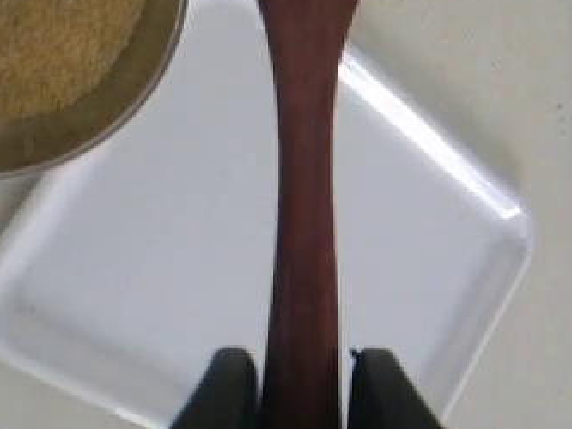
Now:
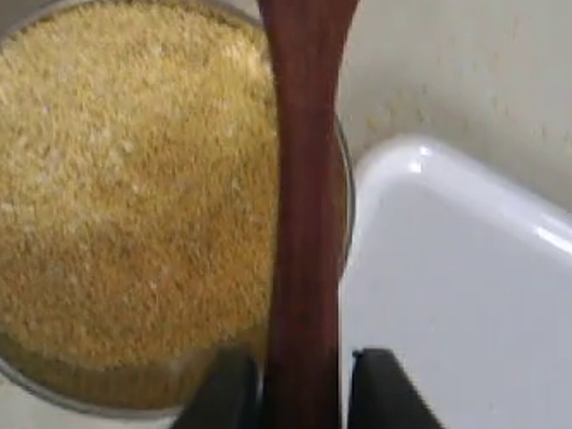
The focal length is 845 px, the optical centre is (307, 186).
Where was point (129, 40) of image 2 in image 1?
out of view
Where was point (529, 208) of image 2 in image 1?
hidden
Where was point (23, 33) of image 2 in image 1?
out of view
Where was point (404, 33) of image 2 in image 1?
out of view
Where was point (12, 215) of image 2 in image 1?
out of view
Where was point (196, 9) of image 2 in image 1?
out of view
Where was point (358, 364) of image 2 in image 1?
on the gripper
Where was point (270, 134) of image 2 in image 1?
out of view
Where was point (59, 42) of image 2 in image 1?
out of view
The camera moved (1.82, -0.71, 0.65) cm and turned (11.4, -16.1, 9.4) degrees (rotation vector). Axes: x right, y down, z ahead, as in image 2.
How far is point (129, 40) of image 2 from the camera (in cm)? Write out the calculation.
Same point in image 1: out of view, so can't triangulate
Estimated depth ~ 28.7 cm
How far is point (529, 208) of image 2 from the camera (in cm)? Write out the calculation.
Same point in image 1: hidden, so can't triangulate
Estimated depth ~ 37.5 cm
